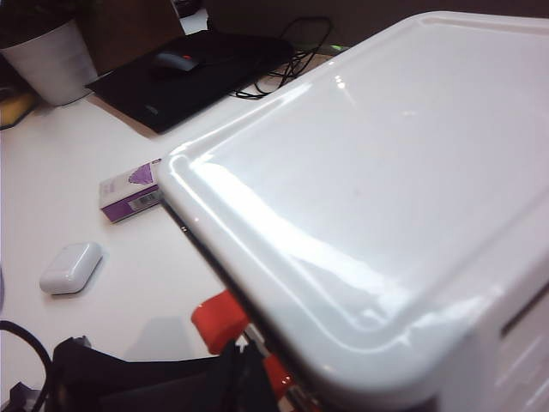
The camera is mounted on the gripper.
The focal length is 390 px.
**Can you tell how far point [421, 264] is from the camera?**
approx. 8.8 centimetres

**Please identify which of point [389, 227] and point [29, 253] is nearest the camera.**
point [389, 227]

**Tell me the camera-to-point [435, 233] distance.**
approx. 9.4 centimetres

